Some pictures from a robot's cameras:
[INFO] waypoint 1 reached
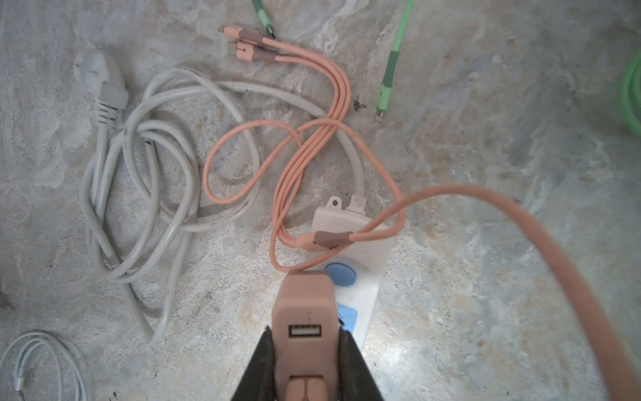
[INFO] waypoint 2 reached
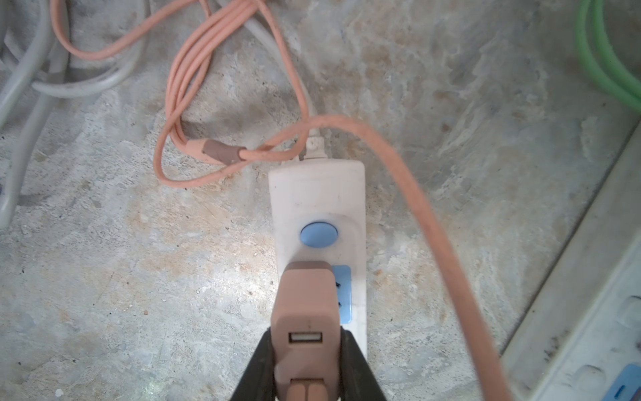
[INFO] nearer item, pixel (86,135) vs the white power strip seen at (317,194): white power strip seen at (317,194)
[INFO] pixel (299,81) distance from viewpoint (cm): 13.5
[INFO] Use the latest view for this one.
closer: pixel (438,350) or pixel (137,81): pixel (137,81)
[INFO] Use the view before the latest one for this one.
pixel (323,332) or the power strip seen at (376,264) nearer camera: pixel (323,332)
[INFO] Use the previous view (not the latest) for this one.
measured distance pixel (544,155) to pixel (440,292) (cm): 10.9
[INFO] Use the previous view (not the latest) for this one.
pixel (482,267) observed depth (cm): 15.8
